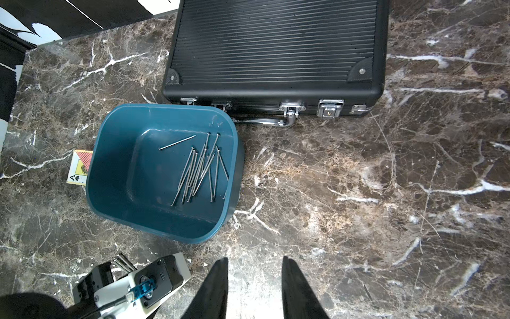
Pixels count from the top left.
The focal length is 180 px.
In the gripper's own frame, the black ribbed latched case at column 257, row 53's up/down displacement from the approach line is 0.10 m up.
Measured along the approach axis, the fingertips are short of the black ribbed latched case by 0.21 m.
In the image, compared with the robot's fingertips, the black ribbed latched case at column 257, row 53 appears higher.
